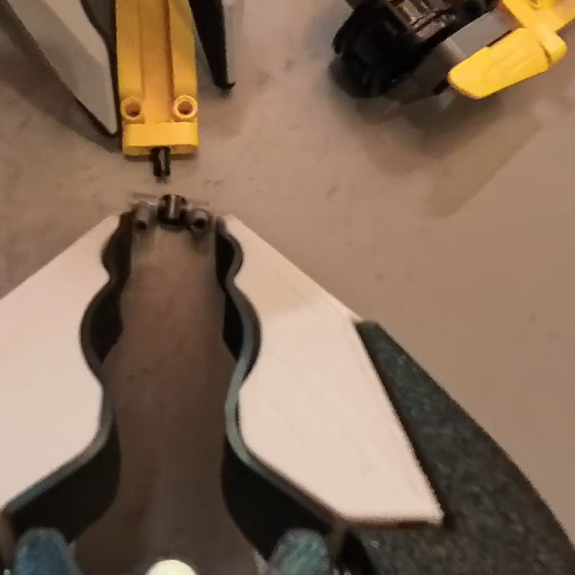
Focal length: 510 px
Please identify which of the surface at <436, 272> and the small grey connector seen at <168, 212> is nearest the camera. -> the small grey connector seen at <168, 212>
I'd like the distance from the camera to the surface at <189, 4>. Answer in cm. Round it. -> 14 cm
What's the z-distance of the surface at <214, 356> from the camera, in cm? Round it. -> 15 cm
Guess how far the surface at <43, 335> is from the lens. Answer in cm. Round it. -> 8 cm
How much distance lies between the surface at <305, 144> and the small grey connector seen at <168, 212>, point to point, in cm? Round it. -> 5 cm
